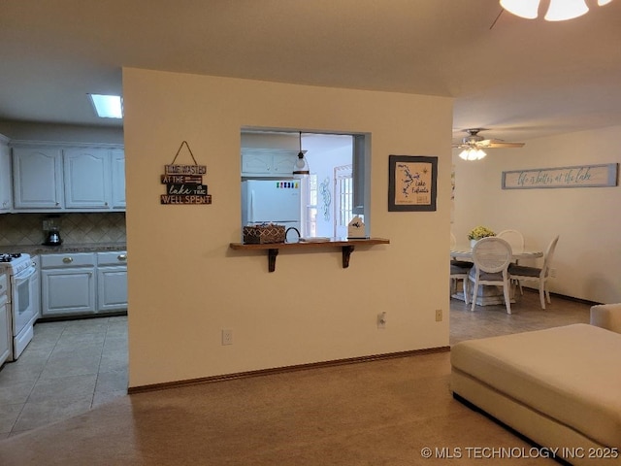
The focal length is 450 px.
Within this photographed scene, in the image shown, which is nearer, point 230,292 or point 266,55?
point 266,55

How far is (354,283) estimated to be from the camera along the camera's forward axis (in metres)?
3.79

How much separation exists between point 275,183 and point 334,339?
9.58 feet

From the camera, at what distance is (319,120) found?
361 centimetres

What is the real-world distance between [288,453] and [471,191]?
6285 mm

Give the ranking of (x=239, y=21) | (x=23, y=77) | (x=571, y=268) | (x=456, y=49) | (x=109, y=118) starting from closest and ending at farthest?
1. (x=239, y=21)
2. (x=456, y=49)
3. (x=23, y=77)
4. (x=109, y=118)
5. (x=571, y=268)

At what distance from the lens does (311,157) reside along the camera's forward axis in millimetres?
9000

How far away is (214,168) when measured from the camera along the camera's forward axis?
332 centimetres

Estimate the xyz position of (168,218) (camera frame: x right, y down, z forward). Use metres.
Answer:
(-1.01, -0.10, 3.23)

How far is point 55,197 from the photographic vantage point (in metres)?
5.31

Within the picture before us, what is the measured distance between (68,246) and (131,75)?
322 centimetres

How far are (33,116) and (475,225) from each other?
21.6 feet

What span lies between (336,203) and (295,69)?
5019 mm

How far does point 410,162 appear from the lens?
3902 mm

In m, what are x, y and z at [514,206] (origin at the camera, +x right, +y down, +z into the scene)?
(3.16, -0.41, 6.99)

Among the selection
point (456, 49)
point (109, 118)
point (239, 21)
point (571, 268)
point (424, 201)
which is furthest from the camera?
point (571, 268)

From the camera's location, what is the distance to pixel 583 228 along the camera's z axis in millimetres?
6012

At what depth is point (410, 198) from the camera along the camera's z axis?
3.93m

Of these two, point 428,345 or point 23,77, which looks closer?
point 23,77

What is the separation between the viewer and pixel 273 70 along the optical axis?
10.3 ft

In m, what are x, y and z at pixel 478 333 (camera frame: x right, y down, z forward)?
(1.73, 1.03, 4.66)

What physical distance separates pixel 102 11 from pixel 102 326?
381 cm

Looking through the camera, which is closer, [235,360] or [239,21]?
[239,21]
